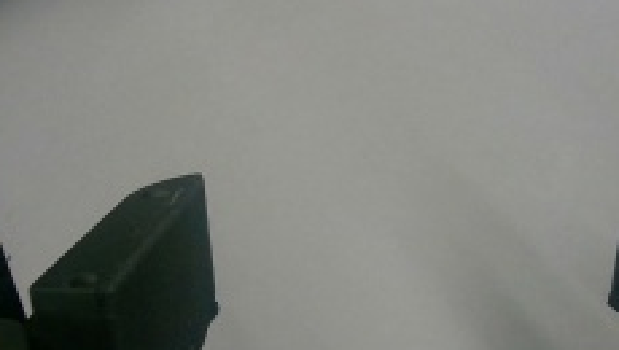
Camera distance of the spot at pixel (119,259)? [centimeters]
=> 7.8
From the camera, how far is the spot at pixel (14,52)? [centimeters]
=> 30.6
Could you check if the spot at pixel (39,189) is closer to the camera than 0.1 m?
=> no
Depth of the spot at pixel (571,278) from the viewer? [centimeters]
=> 14.7
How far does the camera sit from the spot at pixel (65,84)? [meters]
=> 0.277
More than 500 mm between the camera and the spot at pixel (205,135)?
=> no
